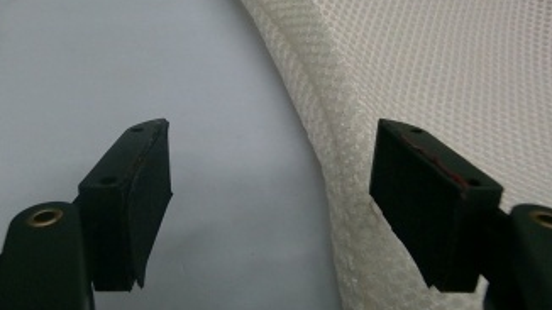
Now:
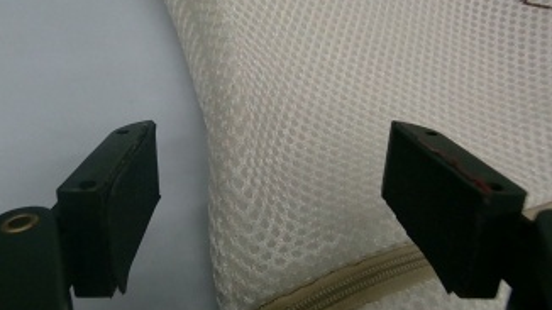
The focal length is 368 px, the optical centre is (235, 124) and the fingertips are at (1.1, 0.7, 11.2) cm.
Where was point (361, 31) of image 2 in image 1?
[453, 78]
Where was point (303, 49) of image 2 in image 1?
[401, 94]
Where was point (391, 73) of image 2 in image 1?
[488, 120]
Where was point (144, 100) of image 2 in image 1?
[249, 137]
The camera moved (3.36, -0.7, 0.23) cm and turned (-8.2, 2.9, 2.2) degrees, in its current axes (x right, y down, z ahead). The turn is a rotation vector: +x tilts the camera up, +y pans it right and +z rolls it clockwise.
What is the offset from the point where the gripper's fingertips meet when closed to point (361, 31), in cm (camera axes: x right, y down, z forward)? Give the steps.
Same point in image 1: (453, 78)
Lens distortion: small
Without the rotation = (453, 78) rotated by (8.2, -2.9, -2.2) degrees = (432, 17)
Shift in x = 432 − 361 = 71 px
Pixels from centre = 432 − 235 = 197 px
Depth = (focal length × move right − pixels from centre × move ahead) ÷ shift = (368 × 3.36 − 197 × 0.23) ÷ 71 = (1236.48 − 45.31) ÷ 71 = 1191.17 ÷ 71 = 16.8 cm
Right of the camera = (x − centre x) × depth ÷ focal length = (361 − 235) × 16.8 ÷ 368 = 5.8 cm
Down from the camera = (y − centre y) × depth ÷ focal length = (31 − 124) × 16.8 ÷ 368 = -4.2 cm
From the fingertips = (right, down, depth) − fingertips = (5.8, -4.2, 16.8) − (1.1, 0.7, 11.2) = (4.7, -4.9, 5.6) cm
Between the fingers? no
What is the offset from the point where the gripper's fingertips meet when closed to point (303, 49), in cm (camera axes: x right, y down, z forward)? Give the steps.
Same point in image 1: (401, 94)
Lens distortion: small
Without the rotation = (401, 94) rotated by (8.2, -2.9, -2.2) degrees = (380, 35)
Shift in x = 380 − 303 = 77 px
Pixels from centre = 380 − 235 = 145 px
Depth = (focal length × move right − pixels from centre × move ahead) ÷ shift = (368 × 3.36 − 145 × 0.23) ÷ 77 = (1236.48 − 33.35) ÷ 77 = 1203.13 ÷ 77 = 15.6 cm
Right of the camera = (x − centre x) × depth ÷ focal length = (303 − 235) × 15.6 ÷ 368 = 2.9 cm
Down from the camera = (y − centre y) × depth ÷ focal length = (49 − 124) × 15.6 ÷ 368 = -3.2 cm
From the fingertips = (right, down, depth) − fingertips = (2.9, -3.2, 15.6) − (1.1, 0.7, 11.2) = (1.8, -3.9, 4.4) cm
Between the fingers? no
